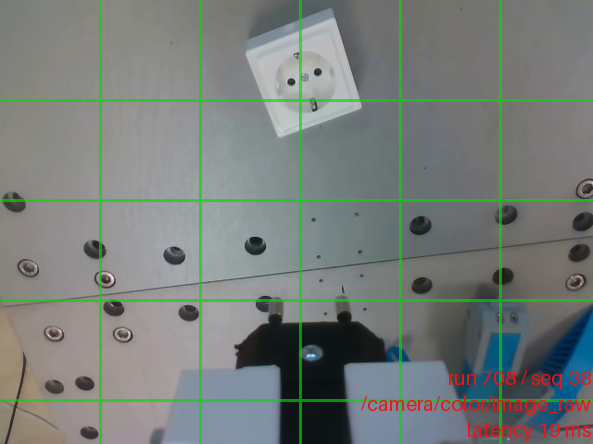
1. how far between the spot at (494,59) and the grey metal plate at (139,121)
~0.27 m
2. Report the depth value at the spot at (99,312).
0.51 m or so.
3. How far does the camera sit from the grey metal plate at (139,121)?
About 0.43 m.
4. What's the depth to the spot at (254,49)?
Its depth is about 0.36 m.
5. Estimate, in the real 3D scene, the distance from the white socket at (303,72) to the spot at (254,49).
approx 0.04 m
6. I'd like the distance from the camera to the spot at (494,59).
Approximately 0.41 m.
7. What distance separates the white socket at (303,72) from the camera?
Somewhere near 0.38 m.
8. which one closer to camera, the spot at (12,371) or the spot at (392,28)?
The spot at (392,28) is nearer.
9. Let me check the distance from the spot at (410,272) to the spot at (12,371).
~1.59 m
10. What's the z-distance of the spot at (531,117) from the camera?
Depth: 0.43 m.
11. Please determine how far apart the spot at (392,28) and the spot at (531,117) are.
I'd say 0.13 m.
